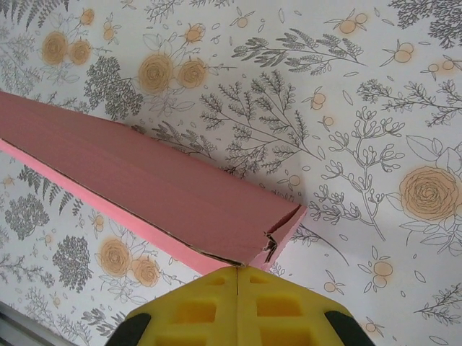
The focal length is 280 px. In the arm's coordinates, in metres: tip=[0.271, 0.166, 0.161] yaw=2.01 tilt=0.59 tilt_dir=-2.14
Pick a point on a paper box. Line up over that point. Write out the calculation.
Paper box: pixel (214, 220)
Where the gripper would land: (295, 224)
Offset right in the image: about -0.017 m
Offset up in the image: about 0.017 m
Image right, in the arm's axes = (cos(yaw), sin(yaw)) = (cos(2.01), sin(2.01)) = (-0.425, 0.905)
Image up, in the arm's axes = (-sin(yaw), cos(yaw)) = (-0.905, -0.425)
Move = offset right * image right + offset up * image up = -0.017 * (-0.425, 0.905) + 0.017 * (-0.905, -0.425) = (-0.008, -0.023) m
New position = tip + move = (0.271, 0.166) + (-0.008, -0.023) = (0.263, 0.143) m
Distance to move = sqrt((-0.008)^2 + (-0.023)^2) = 0.024 m
Lined up before moving (within 0.02 m)? 0.024 >= 0.02, so no
